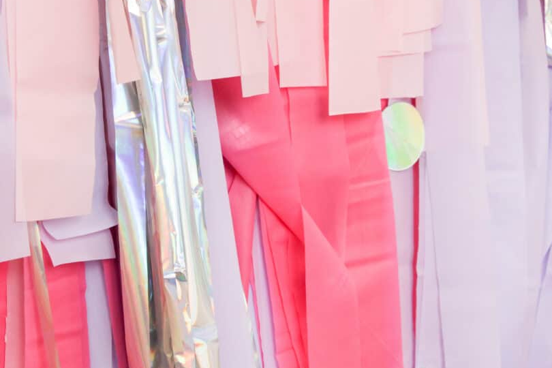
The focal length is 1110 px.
I need to know: is point column 495, row 17 nearer the camera than point column 151, row 67 is? -> nope
From the camera, how far is the round holographic sequin @ column 403, row 135 in inches? Roughly is fine. -> 45 inches.
does point column 84, row 341 exceed 85 inches in distance from the camera -> nope
point column 291, row 272 further than 20 inches from cam -> yep
